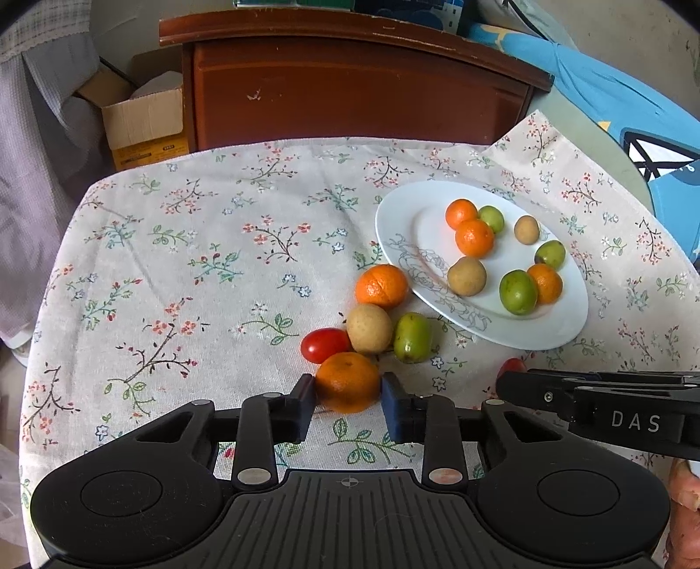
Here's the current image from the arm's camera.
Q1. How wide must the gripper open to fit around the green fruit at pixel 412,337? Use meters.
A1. Something like 0.023 m.

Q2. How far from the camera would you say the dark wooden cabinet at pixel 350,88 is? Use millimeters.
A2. 307 mm.

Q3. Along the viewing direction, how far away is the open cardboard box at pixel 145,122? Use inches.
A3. It's about 13.5 in away.

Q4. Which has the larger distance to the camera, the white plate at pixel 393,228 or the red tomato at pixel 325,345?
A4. The white plate is more distant.

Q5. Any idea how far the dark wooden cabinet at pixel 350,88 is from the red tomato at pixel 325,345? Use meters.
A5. Around 0.292 m.

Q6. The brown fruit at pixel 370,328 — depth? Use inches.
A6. About 7.2 in.

